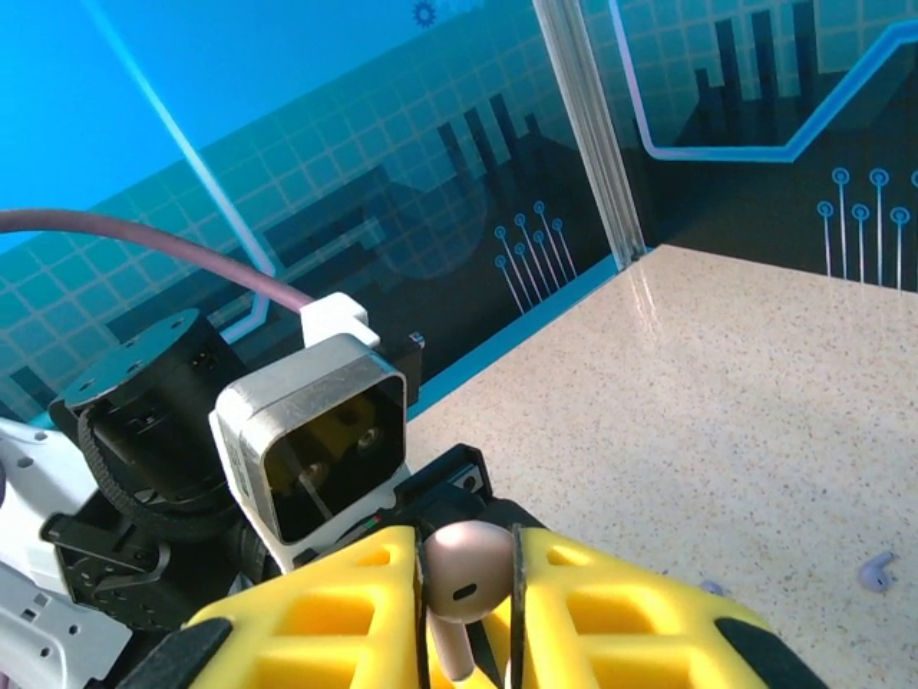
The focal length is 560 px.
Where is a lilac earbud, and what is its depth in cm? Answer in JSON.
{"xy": [875, 577], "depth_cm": 37.8}
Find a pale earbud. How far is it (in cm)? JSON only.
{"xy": [466, 553], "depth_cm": 8.6}
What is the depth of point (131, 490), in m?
0.20
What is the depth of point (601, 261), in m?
0.93
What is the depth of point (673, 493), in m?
0.50
